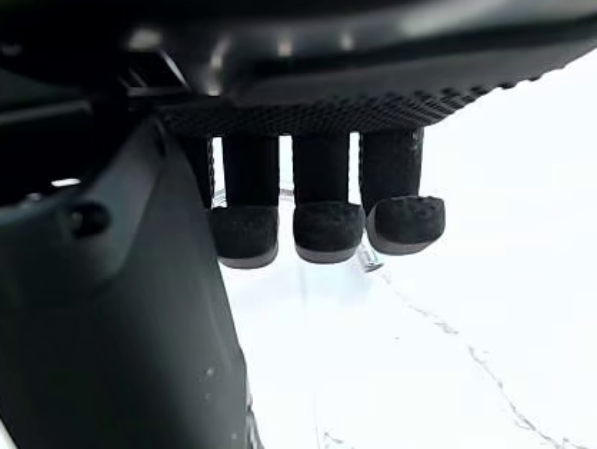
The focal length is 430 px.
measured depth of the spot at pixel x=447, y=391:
398 mm.
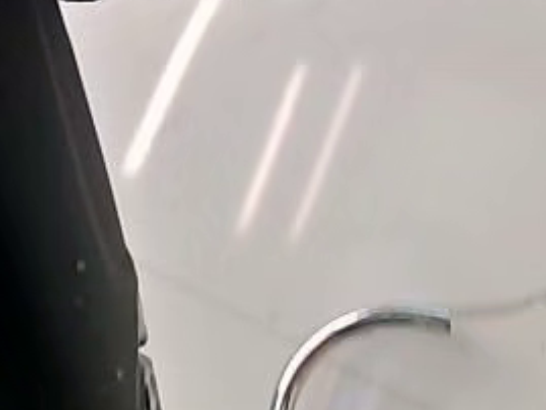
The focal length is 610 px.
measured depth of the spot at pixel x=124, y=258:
84 mm.
